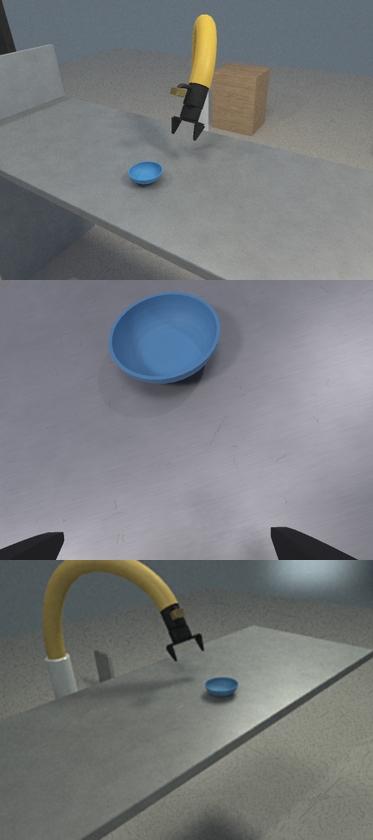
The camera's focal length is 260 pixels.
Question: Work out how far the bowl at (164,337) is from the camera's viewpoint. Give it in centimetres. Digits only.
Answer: 25.2

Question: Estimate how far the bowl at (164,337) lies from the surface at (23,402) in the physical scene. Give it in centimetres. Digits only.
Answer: 14.8

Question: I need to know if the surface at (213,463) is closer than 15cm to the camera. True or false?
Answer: False

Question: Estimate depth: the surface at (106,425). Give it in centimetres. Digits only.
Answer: 22.3

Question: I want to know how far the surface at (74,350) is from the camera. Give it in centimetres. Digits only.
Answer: 26.6

